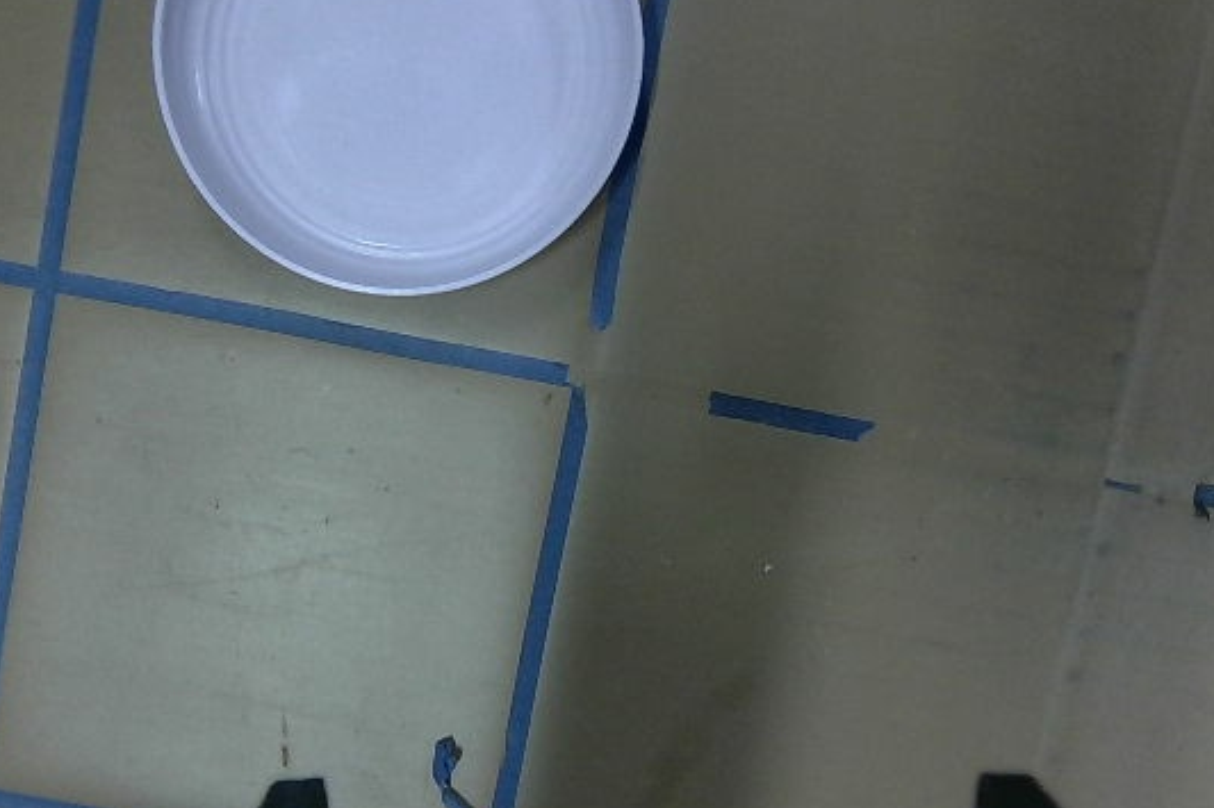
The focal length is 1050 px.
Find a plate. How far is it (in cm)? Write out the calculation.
Position in the image: (399, 39)
Opposite edges: (156, 76), (638, 76)
Span in pixels = 638 - 156 = 482 px
Actual span: about 19.9 cm
Depth = focal length * actual span / span in pixels = 1050 * 19.9 / 482 = 43.4 cm
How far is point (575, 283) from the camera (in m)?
0.463
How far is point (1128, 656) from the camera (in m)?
0.481
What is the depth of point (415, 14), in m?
0.448
